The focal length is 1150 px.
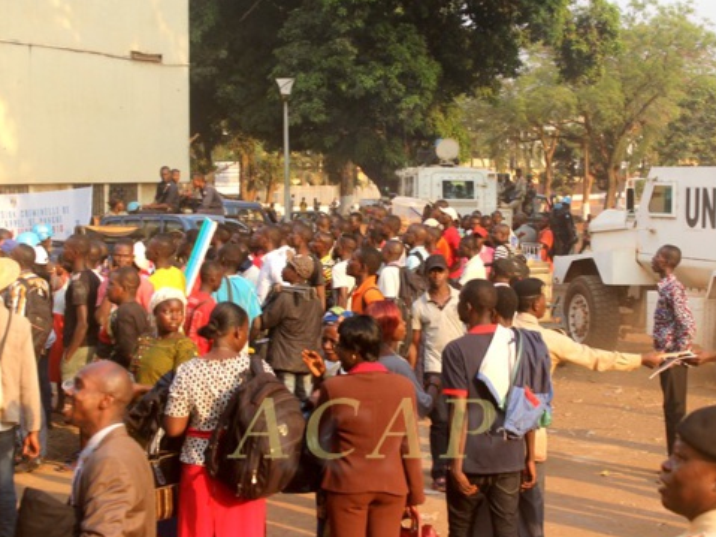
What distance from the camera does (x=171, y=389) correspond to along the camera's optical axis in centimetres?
529

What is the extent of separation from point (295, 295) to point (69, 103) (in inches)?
648

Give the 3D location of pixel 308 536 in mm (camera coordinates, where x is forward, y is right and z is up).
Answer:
(7552, -321, -1745)

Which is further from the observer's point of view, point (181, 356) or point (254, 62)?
point (254, 62)

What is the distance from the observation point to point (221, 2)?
1269 inches

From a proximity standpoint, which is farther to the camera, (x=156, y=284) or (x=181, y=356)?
(x=156, y=284)

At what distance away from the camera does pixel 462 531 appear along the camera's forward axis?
573cm

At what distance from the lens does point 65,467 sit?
9207mm

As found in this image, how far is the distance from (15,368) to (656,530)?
13.8 feet

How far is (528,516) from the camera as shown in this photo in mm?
6005

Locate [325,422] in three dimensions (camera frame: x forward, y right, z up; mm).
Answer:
(5207, -148, -694)

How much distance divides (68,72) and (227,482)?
64.7 feet

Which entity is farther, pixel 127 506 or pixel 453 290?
pixel 453 290

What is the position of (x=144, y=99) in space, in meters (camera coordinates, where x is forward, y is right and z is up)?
(25.71, -4.76, 3.76)

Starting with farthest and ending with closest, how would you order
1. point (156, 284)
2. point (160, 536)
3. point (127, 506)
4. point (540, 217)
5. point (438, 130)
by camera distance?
point (438, 130)
point (540, 217)
point (156, 284)
point (160, 536)
point (127, 506)

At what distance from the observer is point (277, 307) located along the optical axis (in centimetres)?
855

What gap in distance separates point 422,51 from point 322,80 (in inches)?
109

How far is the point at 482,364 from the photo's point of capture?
553 centimetres

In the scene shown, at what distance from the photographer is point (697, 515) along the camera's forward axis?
9.35 ft

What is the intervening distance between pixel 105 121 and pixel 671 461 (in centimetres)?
2288

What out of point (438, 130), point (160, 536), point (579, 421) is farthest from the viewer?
point (438, 130)

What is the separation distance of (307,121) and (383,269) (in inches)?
827

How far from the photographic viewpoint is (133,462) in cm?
408
